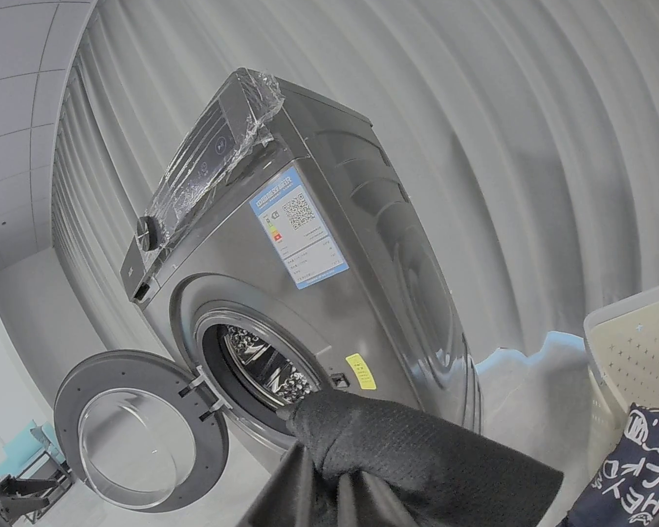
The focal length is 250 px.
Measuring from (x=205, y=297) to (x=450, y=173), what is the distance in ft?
2.258

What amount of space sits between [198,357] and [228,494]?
0.684m

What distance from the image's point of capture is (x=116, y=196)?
1.274 metres

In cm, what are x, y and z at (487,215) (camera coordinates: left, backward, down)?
(-42.0, -62.3, -14.0)

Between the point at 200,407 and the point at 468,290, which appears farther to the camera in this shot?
the point at 468,290

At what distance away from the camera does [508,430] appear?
1.597ft

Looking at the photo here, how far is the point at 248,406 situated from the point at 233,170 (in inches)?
19.88

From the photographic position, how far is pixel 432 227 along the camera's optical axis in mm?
715

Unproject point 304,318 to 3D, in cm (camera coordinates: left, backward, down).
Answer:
(2.8, -28.8, 6.3)

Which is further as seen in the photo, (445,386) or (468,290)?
(468,290)

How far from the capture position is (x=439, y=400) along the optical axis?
0.945ft

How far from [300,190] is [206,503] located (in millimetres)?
1148

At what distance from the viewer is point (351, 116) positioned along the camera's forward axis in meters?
0.436

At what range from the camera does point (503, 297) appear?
697 mm

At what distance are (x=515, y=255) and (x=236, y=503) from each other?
121.4 cm

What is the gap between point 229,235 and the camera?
292 millimetres

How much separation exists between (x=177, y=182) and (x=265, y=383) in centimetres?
50.4

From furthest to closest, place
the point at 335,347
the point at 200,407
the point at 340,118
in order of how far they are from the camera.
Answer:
1. the point at 200,407
2. the point at 340,118
3. the point at 335,347

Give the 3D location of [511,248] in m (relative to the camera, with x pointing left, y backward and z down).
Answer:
(-0.503, -0.624, -0.057)

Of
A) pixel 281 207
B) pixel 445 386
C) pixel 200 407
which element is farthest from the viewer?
pixel 200 407

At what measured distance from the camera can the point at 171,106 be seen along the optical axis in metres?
0.911

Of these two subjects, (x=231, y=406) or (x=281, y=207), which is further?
(x=231, y=406)

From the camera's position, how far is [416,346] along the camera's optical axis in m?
0.279
